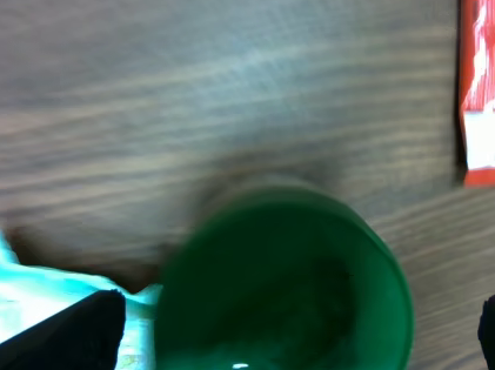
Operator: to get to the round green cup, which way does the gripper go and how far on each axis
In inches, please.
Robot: left 0.2 inches; up 0.3 inches; back 0.2 inches
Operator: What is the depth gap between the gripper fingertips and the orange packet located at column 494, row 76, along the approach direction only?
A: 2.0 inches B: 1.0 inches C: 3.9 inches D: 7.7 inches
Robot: C: 3.9 inches
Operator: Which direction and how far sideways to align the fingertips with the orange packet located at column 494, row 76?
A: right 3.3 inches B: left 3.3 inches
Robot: A: right 3.3 inches
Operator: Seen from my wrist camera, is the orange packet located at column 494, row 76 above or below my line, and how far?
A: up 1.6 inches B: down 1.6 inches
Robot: A: up 1.6 inches
